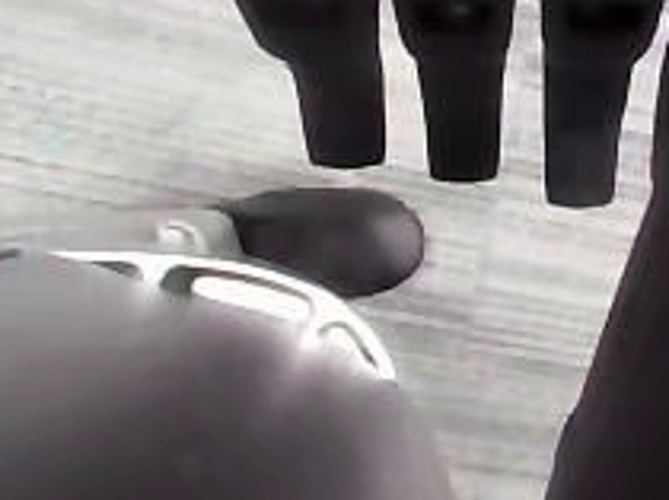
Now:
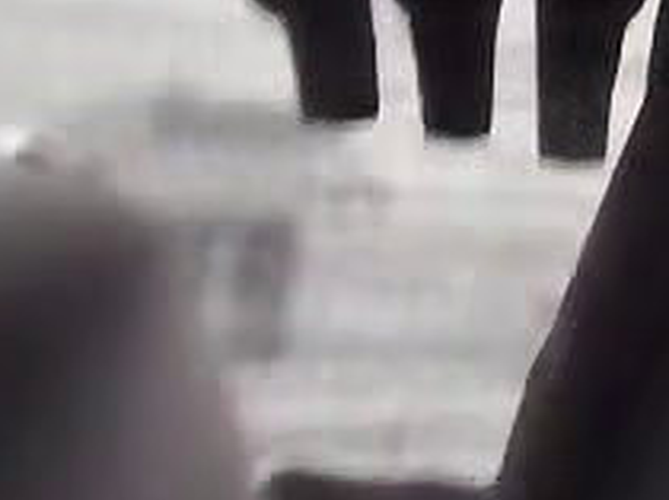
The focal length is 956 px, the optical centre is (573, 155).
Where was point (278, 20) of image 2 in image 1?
moved
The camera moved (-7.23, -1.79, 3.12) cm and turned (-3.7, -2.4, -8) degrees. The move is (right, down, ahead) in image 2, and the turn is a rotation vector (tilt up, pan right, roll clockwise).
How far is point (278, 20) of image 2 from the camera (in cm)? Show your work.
In image 1: it moved, so can't triangulate
Depth: about 5.1 cm
